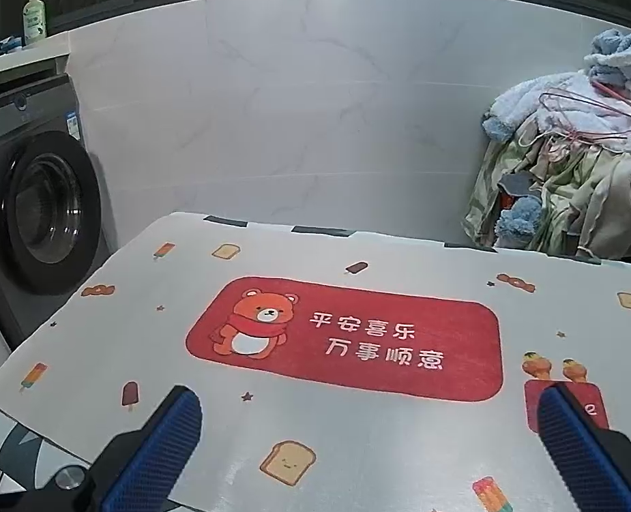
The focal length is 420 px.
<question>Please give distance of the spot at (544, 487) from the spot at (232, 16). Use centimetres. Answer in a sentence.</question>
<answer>The Euclidean distance from the spot at (544, 487) to the spot at (232, 16) measures 131.8 cm.</answer>
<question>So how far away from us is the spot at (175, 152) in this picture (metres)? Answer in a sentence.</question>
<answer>The camera sees the spot at (175, 152) at a depth of 1.327 m.</answer>
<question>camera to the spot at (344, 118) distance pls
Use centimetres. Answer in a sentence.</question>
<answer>Seen from the camera, the spot at (344, 118) lies at a depth of 125.8 cm.</answer>
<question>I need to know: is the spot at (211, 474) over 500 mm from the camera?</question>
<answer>nope</answer>
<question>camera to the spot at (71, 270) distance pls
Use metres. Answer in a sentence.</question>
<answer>Seen from the camera, the spot at (71, 270) lies at a depth of 1.157 m.</answer>
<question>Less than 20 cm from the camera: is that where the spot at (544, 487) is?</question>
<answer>nope</answer>
